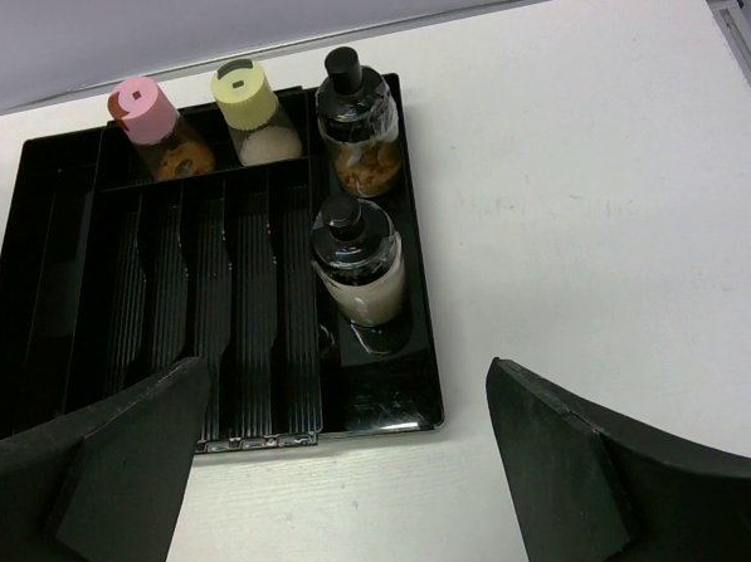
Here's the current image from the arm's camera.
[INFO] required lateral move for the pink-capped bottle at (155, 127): left
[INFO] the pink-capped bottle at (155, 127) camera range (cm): 42.5
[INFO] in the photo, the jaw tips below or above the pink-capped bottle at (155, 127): below
